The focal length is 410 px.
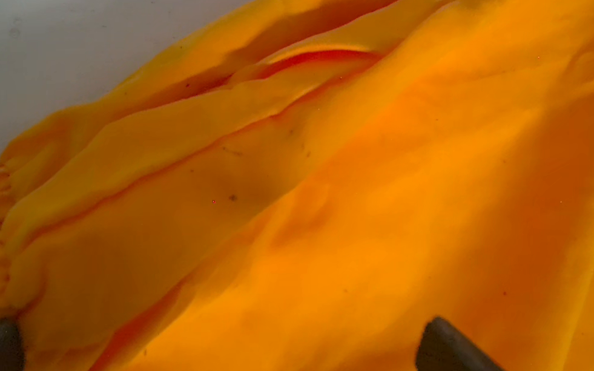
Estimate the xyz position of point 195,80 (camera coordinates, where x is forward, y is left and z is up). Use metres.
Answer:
(0.143, 0.038, 0.036)

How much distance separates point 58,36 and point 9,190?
0.06 metres

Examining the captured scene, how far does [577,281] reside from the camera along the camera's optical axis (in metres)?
0.23

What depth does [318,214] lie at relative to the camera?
18.5cm

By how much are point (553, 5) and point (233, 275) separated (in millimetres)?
220

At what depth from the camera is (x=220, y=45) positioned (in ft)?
0.49

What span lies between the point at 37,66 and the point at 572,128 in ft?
0.88

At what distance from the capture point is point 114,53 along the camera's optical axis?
0.495 feet

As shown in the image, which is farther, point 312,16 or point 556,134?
point 556,134

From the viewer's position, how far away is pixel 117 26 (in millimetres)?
151

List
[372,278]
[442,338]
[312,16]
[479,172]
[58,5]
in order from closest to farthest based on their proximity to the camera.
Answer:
1. [442,338]
2. [58,5]
3. [312,16]
4. [372,278]
5. [479,172]

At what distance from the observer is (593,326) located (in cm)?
26.6

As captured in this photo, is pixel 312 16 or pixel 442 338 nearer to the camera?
pixel 442 338

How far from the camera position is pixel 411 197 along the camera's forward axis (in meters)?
0.21

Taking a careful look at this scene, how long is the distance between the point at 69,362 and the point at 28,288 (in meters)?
0.02

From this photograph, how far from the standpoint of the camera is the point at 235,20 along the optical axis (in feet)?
0.50

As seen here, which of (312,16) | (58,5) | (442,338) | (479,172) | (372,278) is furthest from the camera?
(479,172)

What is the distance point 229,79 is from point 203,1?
1.90 inches

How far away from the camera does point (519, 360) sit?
0.708ft

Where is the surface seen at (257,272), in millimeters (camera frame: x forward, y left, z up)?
(170, 17, -31)

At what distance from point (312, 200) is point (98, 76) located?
0.10m

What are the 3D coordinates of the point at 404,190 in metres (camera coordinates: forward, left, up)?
(0.208, -0.048, 0.000)
